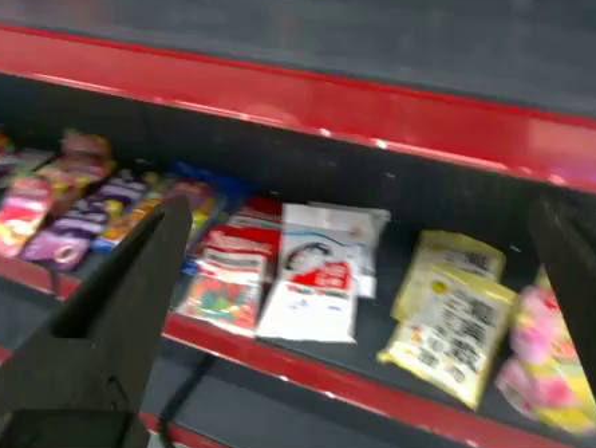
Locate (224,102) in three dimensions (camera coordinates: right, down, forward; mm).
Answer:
(-52, -88, 327)

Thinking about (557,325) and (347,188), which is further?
(347,188)

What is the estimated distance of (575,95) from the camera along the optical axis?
26.2 cm

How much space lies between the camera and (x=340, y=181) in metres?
0.77

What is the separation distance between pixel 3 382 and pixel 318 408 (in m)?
0.96

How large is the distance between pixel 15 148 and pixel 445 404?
103.9 centimetres

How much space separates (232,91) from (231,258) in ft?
1.32

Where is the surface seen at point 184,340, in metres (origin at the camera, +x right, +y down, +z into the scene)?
(-0.169, 0.175, 0.676)

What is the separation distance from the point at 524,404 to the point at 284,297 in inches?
13.38

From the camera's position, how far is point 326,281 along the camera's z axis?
64.7 cm

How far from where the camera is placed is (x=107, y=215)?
0.81 metres

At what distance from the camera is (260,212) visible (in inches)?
31.42

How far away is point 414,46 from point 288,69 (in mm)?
104

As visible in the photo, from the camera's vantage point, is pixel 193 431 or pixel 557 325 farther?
pixel 193 431

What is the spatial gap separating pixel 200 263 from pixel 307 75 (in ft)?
1.60

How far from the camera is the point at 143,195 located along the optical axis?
2.692ft

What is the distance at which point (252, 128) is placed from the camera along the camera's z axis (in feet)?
2.51

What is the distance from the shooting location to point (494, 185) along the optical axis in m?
0.66

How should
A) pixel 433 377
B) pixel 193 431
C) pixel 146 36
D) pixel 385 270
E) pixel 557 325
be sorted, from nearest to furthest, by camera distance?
pixel 146 36, pixel 557 325, pixel 433 377, pixel 385 270, pixel 193 431

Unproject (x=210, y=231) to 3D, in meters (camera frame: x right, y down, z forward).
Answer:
(-0.140, 0.013, 0.738)

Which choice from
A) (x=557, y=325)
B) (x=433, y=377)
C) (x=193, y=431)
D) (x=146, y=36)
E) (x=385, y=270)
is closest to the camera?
(x=146, y=36)

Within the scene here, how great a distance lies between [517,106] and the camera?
0.25 metres

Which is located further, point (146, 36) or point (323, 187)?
point (323, 187)
